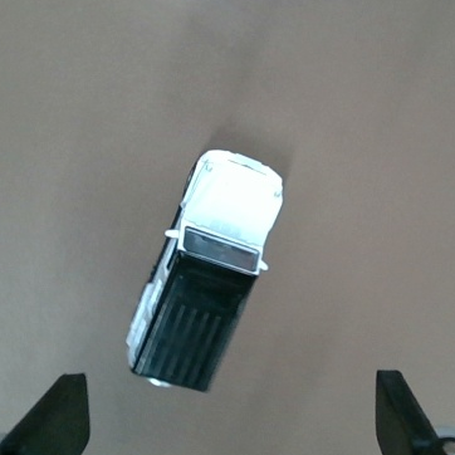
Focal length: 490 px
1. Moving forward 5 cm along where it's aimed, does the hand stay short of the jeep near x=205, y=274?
yes
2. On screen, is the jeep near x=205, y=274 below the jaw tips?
No.
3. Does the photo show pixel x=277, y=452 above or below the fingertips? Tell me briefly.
Pixel x=277, y=452 appears below the fingertips in the photo.
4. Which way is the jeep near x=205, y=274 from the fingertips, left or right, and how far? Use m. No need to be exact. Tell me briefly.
Measured left/right from the fingertips, the jeep near x=205, y=274 sits 0.02 m to the left.
